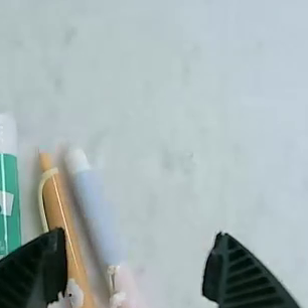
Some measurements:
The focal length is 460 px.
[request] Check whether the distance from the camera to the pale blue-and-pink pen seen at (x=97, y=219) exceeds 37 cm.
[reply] No.
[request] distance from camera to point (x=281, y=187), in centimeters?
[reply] Roughly 27.0 cm.
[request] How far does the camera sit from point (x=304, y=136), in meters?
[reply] Roughly 0.283 m.
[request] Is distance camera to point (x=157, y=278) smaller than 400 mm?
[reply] Yes.
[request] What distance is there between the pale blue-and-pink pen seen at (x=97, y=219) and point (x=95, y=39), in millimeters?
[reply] Roughly 110 mm.
